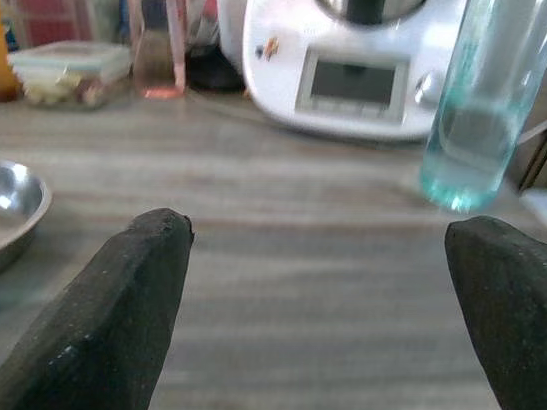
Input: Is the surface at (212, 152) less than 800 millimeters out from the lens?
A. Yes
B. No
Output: A
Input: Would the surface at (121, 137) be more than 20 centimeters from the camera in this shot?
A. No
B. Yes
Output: B
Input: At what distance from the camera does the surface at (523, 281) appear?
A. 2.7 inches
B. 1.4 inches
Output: A
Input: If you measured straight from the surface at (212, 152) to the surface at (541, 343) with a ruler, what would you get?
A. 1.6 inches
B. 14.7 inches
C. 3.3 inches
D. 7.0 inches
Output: B
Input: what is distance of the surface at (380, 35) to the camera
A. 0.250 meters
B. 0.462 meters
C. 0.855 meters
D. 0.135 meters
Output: B
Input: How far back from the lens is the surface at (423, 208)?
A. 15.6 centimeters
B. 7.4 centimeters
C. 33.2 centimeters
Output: C
